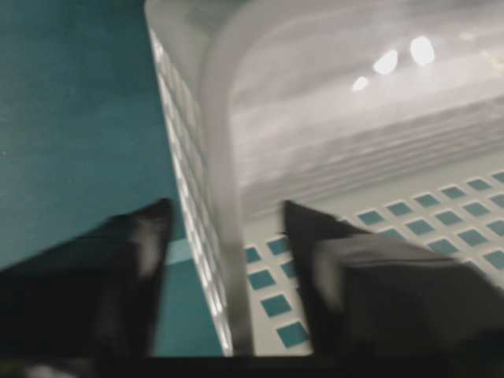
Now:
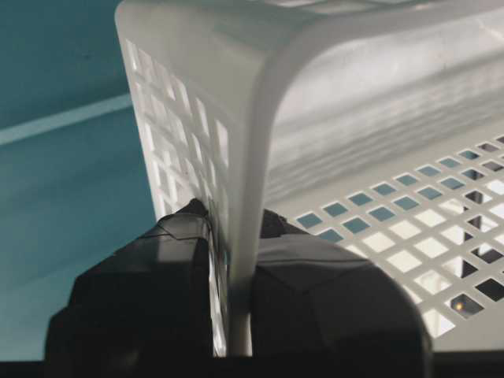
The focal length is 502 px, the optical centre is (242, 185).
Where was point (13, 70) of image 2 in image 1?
[163, 143]
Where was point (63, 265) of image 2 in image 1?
out of view
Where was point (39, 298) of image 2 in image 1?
out of view
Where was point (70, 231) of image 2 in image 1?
out of view
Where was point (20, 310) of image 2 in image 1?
out of view
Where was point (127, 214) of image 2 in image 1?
out of view
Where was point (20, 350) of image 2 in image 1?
out of view
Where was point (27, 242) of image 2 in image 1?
out of view
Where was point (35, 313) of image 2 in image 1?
out of view
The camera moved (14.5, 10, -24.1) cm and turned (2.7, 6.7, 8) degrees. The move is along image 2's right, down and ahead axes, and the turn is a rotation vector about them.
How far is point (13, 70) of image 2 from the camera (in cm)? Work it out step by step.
Match in image 1: (163, 143)
Lens distortion: small
Corrected for the turn = (163, 143) rotated by (-2.7, -6.7, -8) degrees = (98, 182)
Parallax in y = 182 - 70 = 112 px
Pixels from centre = 182 - 185 = -3 px
Depth = (focal length × move down - pixels from centre × move ahead) / parallax = (502 × 10 - (-3) × (-24.1)) / 112 = (5020 - 72.3) / 112 = 4947.7 / 112 = 44.2 cm
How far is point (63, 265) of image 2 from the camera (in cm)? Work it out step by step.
Match in image 1: out of view, so can't triangulate
Estimated depth ≈ 52.3 cm
